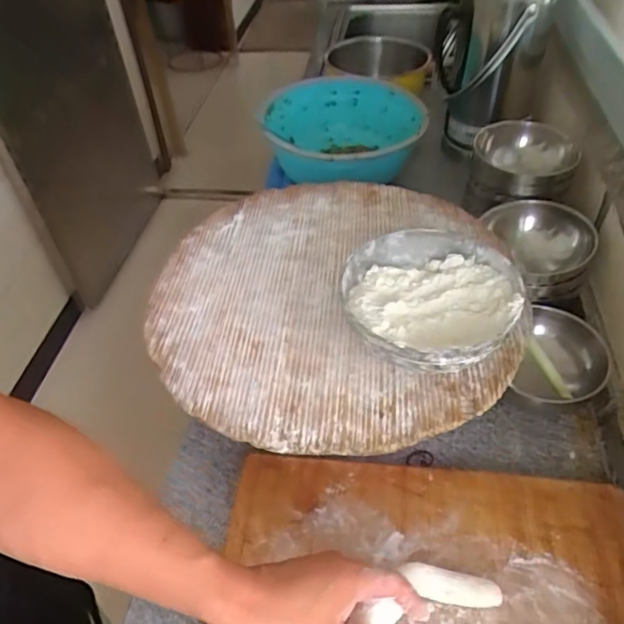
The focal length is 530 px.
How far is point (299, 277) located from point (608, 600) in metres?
0.44

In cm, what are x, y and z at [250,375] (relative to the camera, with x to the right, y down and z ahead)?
(-6.3, 6.5, 53.9)

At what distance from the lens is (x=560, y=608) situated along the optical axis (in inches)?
18.24

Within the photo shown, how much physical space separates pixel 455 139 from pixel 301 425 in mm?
695

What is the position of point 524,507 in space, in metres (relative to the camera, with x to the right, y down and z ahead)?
(0.213, 0.196, 0.528)

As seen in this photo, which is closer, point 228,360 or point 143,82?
point 228,360

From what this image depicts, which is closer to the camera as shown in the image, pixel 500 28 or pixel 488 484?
pixel 488 484

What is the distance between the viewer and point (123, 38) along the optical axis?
221.1 centimetres

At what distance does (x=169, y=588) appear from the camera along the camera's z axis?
14.62 inches

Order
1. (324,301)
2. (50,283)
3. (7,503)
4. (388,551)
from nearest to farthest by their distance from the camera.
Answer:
(7,503) → (388,551) → (324,301) → (50,283)

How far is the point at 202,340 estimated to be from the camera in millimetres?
578

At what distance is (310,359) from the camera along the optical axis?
0.55 meters

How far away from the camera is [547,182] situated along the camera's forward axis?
2.306 feet

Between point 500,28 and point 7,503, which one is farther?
point 500,28

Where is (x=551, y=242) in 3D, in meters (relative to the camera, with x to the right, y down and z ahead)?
(0.311, -0.090, 0.686)

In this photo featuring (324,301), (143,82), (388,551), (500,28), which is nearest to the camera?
(388,551)

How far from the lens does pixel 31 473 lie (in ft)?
1.19

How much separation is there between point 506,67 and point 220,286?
0.55 m

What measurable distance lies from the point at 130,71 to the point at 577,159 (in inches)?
85.74

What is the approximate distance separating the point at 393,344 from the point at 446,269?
0.13 metres

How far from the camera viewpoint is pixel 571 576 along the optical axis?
48.1 cm

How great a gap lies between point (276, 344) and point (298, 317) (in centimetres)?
4.5

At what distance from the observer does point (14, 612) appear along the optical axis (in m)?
0.55
